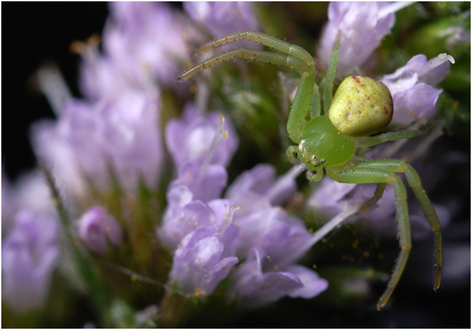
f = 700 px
Tell me the distance between the camera and the green crab spider near (339, 134). -> 1.1 inches
How long is the green crab spider near (339, 134)? -> 0.5 inches
